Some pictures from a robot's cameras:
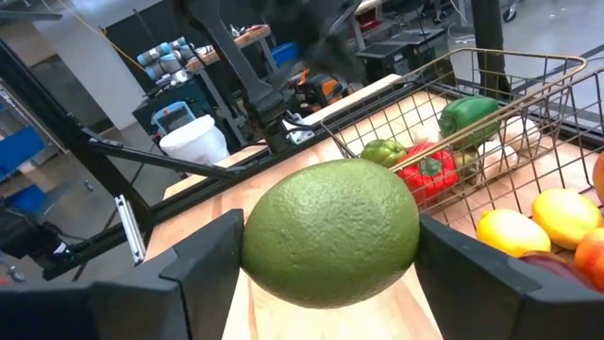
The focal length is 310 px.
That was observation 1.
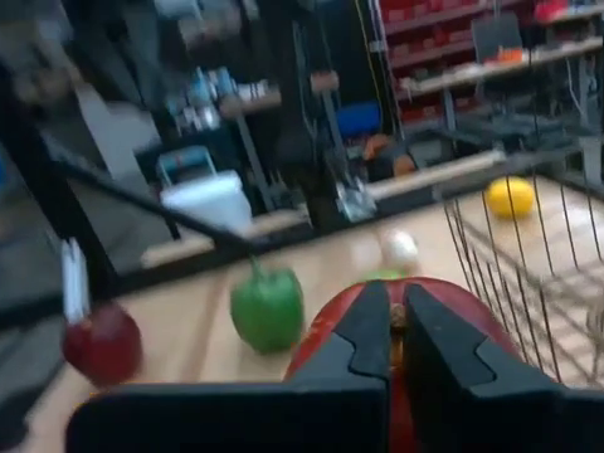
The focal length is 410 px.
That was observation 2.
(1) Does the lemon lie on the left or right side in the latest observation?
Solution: Right.
